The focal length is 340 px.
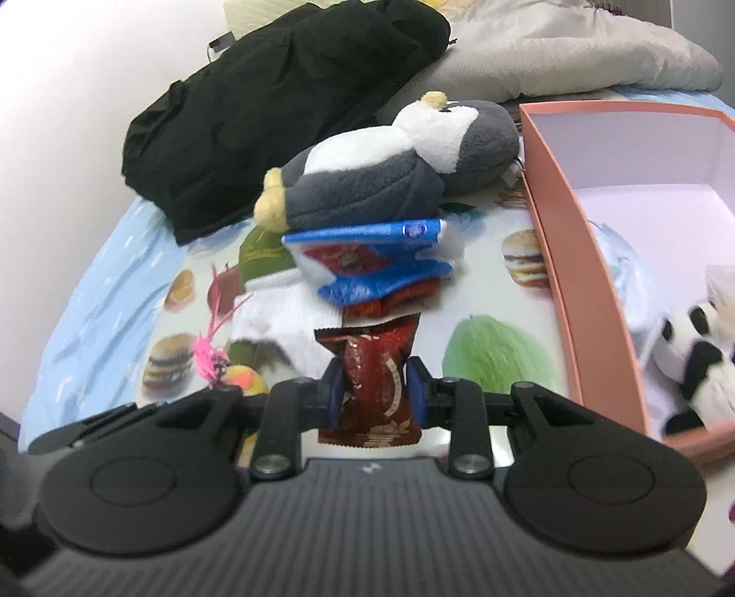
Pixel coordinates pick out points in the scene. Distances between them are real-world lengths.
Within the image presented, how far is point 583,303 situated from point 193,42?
2.275 meters

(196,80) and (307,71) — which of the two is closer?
(307,71)

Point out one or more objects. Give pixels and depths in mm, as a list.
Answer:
- dark red snack packet [370, 372]: 132 mm
- pink box [566, 248]: 225 mm

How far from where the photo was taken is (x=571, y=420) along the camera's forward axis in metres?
0.070

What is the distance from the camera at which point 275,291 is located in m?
0.338

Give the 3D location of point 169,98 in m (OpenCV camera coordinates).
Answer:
(-0.398, -0.364, 0.505)

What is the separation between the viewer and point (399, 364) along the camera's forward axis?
0.135 meters

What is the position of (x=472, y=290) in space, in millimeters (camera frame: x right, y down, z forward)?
(95, 5, 319)

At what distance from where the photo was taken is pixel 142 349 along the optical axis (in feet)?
1.319

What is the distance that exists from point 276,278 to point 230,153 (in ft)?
0.899

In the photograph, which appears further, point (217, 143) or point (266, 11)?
point (266, 11)

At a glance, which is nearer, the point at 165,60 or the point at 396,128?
the point at 396,128

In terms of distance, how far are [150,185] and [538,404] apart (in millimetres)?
661

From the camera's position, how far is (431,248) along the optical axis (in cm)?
30.5

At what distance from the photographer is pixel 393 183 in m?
0.343

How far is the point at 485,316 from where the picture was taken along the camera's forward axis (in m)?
0.296

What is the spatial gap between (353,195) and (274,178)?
0.152 m

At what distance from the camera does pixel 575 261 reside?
0.203m
